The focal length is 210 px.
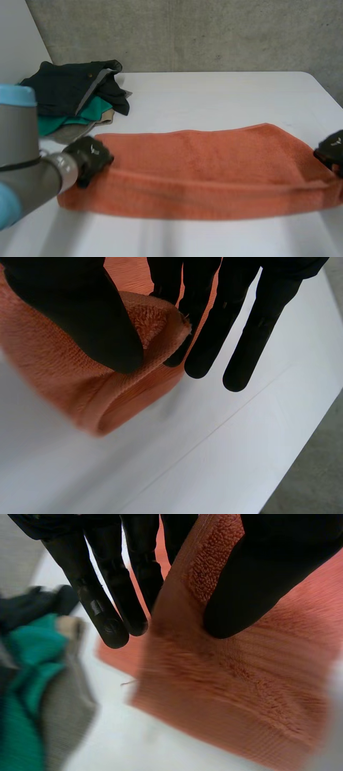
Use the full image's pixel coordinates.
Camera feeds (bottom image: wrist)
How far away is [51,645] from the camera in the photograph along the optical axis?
307mm

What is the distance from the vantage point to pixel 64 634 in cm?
32.4

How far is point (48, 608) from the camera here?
0.36 metres

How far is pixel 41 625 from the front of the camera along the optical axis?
1.094 feet

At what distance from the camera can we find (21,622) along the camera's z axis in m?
0.33

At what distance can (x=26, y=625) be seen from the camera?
1.092ft

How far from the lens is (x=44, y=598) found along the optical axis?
365 mm
